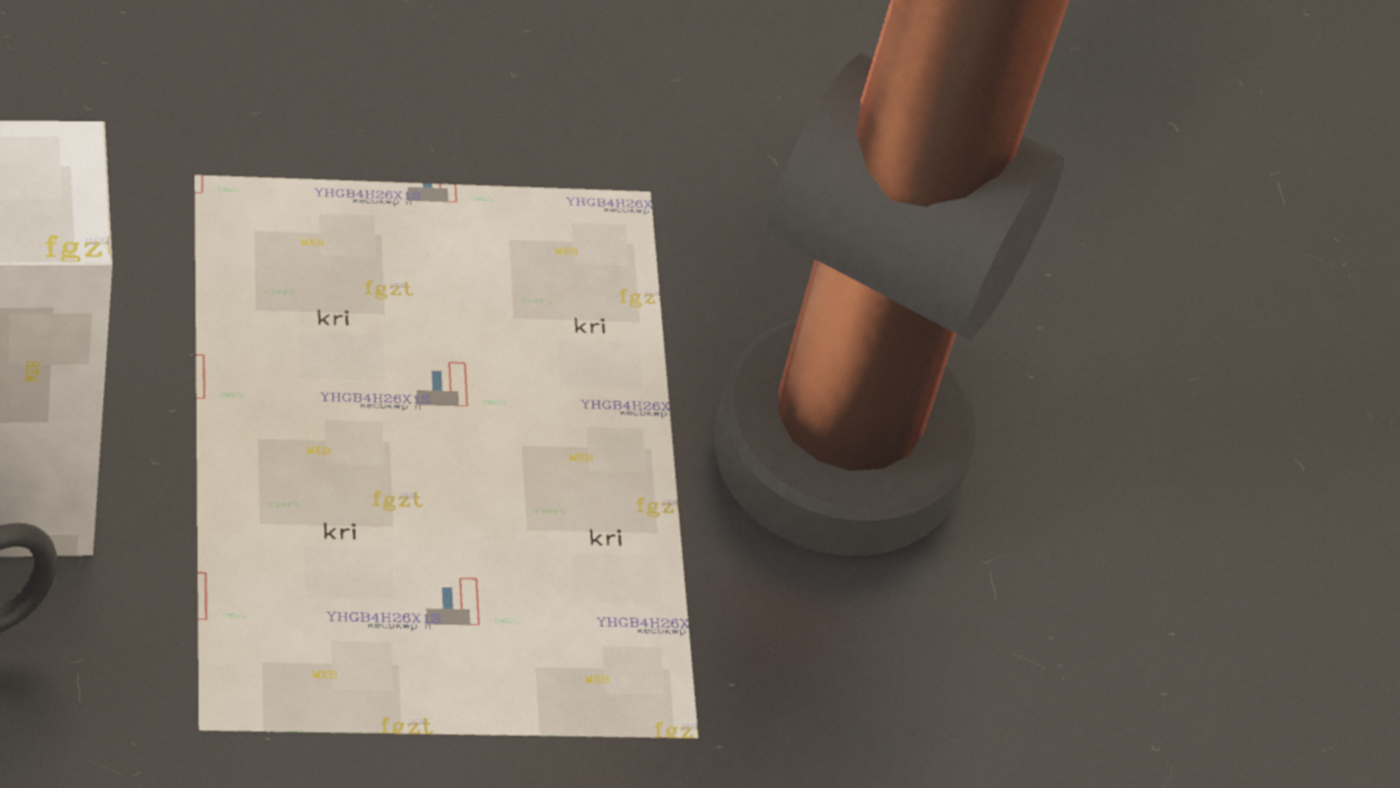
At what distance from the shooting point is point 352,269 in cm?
194.3

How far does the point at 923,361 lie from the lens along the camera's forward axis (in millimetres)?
1819

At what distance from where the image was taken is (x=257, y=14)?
6.645 ft

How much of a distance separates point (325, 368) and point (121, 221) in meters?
0.120

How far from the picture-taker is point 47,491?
5.867 ft

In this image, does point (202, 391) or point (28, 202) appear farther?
point (202, 391)

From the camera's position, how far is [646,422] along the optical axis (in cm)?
191.7

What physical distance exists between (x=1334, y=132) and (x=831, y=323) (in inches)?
15.16

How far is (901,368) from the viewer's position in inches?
71.55

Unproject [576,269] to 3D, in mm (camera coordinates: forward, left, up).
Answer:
(1962, 56, 57)

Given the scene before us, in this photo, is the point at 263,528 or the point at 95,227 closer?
the point at 95,227

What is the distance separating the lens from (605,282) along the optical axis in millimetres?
1961

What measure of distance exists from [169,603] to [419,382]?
0.536 ft

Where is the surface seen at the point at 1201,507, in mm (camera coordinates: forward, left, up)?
(1935, -226, -51)

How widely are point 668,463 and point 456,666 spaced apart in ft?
0.482

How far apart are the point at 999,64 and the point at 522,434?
336 mm

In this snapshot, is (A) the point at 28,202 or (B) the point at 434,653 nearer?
(A) the point at 28,202

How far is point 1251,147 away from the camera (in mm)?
2070

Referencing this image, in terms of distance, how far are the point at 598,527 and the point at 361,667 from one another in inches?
5.10

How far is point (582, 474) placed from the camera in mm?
1894

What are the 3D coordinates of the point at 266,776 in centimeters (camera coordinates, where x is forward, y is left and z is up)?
(177.9, 17.9, -15.8)
